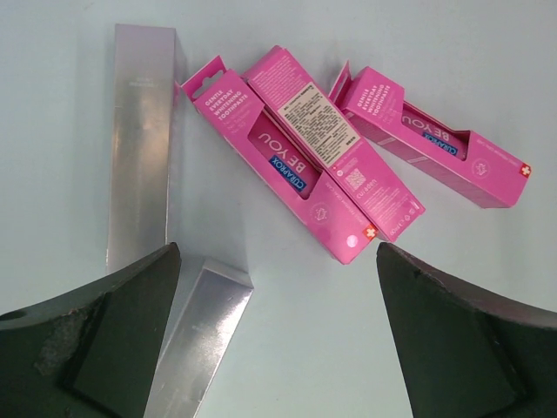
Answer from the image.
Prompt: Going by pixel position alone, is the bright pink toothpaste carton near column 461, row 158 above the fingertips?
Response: yes

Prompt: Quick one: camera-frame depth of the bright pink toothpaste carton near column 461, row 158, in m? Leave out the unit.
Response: 0.261

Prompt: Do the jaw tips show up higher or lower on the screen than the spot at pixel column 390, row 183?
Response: lower

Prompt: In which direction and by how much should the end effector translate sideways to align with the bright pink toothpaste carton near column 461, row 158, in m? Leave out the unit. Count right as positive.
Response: 0.141

